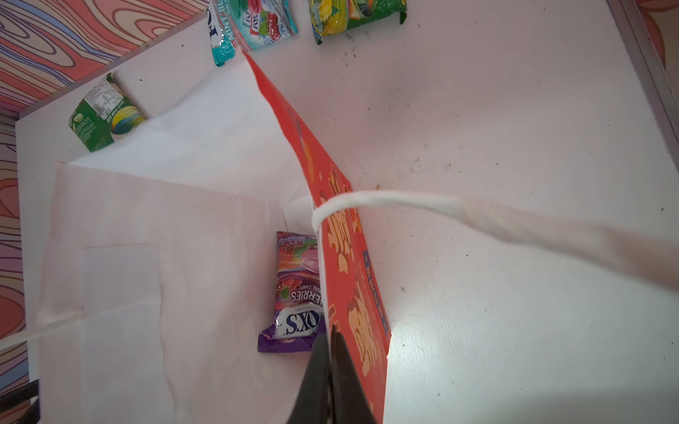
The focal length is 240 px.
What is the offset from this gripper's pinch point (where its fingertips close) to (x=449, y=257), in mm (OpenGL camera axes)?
(163, -6, -218)

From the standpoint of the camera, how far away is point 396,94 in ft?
1.133

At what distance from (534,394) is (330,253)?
1.151 ft

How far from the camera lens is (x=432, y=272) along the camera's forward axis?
31.6 centimetres

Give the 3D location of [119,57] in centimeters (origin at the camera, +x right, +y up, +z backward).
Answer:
(-45.1, 31.7, -52.1)

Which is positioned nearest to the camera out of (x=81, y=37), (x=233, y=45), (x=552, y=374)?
(x=552, y=374)

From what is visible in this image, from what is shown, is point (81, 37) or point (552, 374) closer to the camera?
point (552, 374)

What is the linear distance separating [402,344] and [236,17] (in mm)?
525

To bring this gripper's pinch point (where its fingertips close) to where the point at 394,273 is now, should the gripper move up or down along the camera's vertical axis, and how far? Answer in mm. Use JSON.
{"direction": "down", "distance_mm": 30}

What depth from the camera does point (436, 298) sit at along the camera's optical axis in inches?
12.31

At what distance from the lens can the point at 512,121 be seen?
0.304 metres

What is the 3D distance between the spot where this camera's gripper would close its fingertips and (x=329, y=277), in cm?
2.5

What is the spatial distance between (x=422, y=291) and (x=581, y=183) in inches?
8.70

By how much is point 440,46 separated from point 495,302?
1.082 ft

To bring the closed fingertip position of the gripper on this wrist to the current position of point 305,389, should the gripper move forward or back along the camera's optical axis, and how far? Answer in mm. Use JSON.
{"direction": "back", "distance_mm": 28}

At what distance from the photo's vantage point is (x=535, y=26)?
0.306 metres

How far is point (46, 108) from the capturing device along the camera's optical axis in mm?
554

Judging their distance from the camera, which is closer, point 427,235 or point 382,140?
point 427,235

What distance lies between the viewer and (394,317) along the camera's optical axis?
325 millimetres

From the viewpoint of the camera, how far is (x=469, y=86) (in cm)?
32.1

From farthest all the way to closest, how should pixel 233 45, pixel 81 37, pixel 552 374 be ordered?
pixel 81 37 → pixel 233 45 → pixel 552 374

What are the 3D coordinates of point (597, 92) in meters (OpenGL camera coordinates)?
(0.325, 0.133, -0.284)

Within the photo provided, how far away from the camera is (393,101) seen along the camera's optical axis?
0.346 m

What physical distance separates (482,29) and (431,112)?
121 millimetres

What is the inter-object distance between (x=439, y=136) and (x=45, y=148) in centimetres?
82.6

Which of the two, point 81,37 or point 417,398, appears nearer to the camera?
point 417,398

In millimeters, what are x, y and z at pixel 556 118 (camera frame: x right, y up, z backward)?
(285, 107, -293)
